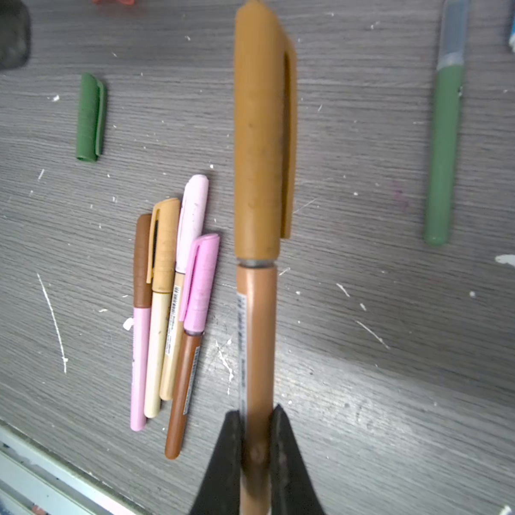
Aiming the tool tip at the brown cap @ (x=166, y=210) without moving forward requires 5 cm to the left and 3 cm up.
Aiming the tool tip at the tan pen @ (x=263, y=49) without moving forward requires 0 cm to the right and 10 cm up.
Along the tool axis, the tan pen @ (x=263, y=49) sits beyond the tool tip by 2 cm.
The axial distance from the jaws to the brown cap @ (x=166, y=210) is 12 cm.
